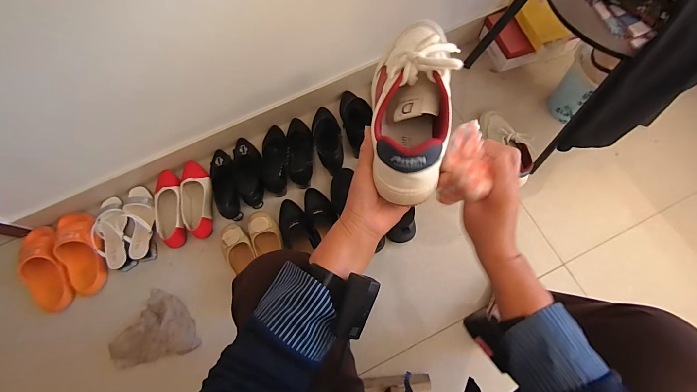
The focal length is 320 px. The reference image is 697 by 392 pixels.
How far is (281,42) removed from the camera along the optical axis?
36.51 inches

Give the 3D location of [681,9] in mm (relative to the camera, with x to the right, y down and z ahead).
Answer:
(543, -303, 526)

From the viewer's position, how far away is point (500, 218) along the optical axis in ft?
1.19

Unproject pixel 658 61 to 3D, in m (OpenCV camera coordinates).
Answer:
(0.577, -0.251, 0.600)

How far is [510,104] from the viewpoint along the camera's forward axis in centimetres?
113.6

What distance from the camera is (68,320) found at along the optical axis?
0.90 m

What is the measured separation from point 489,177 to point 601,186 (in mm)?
851

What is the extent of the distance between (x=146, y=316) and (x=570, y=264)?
1178 mm

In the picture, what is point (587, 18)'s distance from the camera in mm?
640

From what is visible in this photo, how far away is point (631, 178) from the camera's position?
0.99 metres

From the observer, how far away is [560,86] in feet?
3.26

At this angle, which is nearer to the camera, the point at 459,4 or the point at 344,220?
the point at 344,220

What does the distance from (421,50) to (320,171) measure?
728mm

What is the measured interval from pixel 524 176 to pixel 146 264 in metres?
1.11

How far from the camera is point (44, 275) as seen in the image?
2.923 ft

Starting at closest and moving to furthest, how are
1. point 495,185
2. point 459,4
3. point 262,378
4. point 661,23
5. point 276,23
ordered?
point 262,378, point 495,185, point 661,23, point 276,23, point 459,4

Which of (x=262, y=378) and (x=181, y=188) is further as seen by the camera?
(x=181, y=188)

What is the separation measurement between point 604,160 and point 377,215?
0.97 metres

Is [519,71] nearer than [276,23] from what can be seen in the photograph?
No

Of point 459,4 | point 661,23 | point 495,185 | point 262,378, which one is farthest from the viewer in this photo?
point 459,4

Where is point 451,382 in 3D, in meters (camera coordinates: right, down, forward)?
(0.249, 0.448, 0.778)

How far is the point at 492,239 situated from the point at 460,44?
100.0 centimetres

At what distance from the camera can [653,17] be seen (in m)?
0.56
